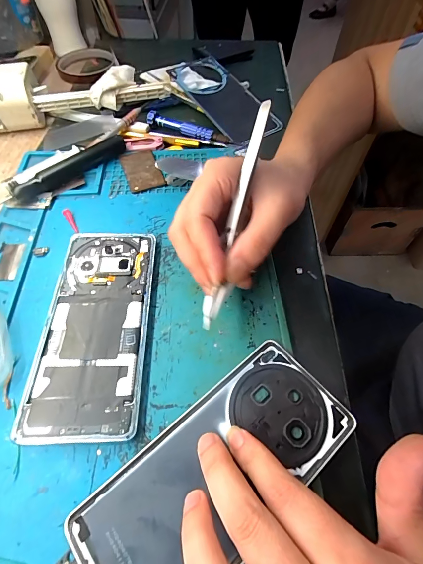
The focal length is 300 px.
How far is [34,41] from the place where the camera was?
45.4 centimetres

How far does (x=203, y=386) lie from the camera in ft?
0.671

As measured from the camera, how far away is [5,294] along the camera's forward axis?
239 millimetres

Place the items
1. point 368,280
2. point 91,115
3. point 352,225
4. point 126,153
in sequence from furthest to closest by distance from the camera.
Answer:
point 368,280
point 352,225
point 91,115
point 126,153

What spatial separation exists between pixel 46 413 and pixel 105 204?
191 mm

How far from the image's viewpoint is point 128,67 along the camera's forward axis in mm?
362

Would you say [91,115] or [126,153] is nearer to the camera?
[126,153]

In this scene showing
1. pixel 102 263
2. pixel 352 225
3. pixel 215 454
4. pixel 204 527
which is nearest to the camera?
pixel 204 527

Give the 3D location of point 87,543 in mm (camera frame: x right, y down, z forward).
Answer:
(-64, 135, 157)

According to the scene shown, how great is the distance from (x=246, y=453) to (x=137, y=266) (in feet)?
0.514

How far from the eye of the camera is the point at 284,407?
0.194m

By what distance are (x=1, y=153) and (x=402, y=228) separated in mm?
1169

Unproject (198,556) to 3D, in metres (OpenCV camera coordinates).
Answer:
(-0.005, 0.111, 0.122)

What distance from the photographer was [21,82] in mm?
332

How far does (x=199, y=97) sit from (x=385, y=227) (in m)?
0.936

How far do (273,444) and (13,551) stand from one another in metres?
0.149

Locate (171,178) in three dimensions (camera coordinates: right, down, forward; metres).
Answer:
(-0.042, -0.107, 0.313)

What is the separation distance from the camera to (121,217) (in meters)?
0.288

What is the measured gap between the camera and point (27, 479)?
6.89 inches

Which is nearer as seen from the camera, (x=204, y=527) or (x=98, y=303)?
(x=204, y=527)

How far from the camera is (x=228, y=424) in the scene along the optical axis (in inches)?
7.39

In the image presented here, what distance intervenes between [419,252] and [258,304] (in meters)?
1.167
